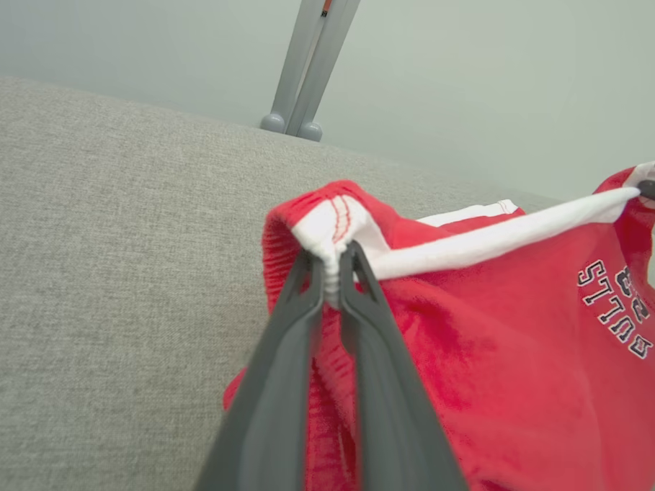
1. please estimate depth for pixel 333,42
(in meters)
It's about 0.519 meters away.
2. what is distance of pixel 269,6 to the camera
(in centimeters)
I'd estimate 46.8 centimeters.
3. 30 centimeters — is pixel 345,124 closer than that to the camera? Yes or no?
no
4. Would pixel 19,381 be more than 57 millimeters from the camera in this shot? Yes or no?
yes
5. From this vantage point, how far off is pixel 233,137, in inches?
The camera is 10.9 inches from pixel 233,137.
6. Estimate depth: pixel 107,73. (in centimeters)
It's about 49.2 centimeters away.
